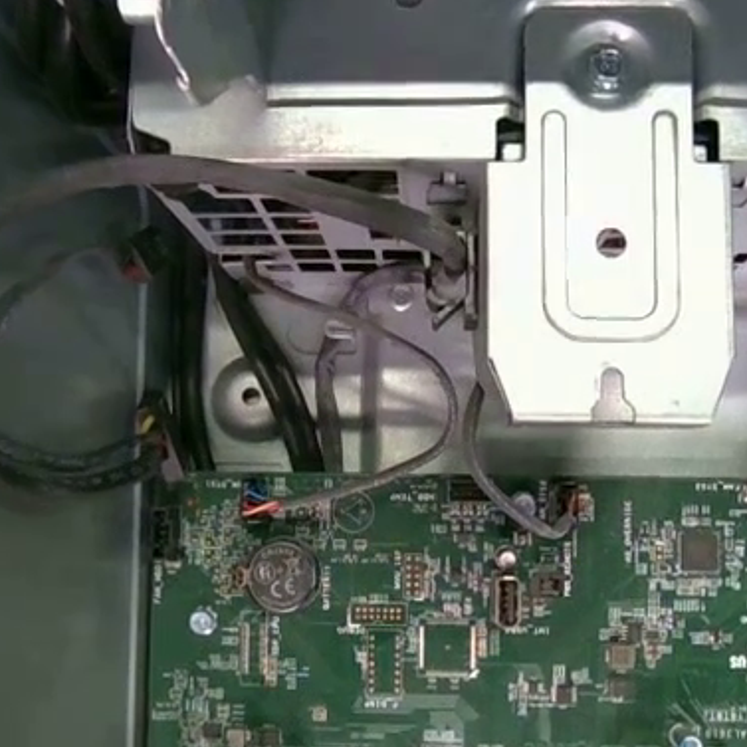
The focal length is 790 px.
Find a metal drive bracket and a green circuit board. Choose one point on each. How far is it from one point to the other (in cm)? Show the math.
Metal drive bracket: pixel (605, 222), depth ~ 15.3 cm
Green circuit board: pixel (605, 639), depth ~ 23.0 cm
Gap in the image plane ~ 10.2 cm
Depth gap = 23.0 - 15.3 = 7.7 cm
Straight-line distance = sqrt(gap in the image plane**2 + depth gap**2) = sqrt(10.2**2 + 7.7**2) = 12.8 cm
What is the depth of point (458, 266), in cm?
17.1
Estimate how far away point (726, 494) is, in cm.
23.1
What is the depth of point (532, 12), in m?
0.157
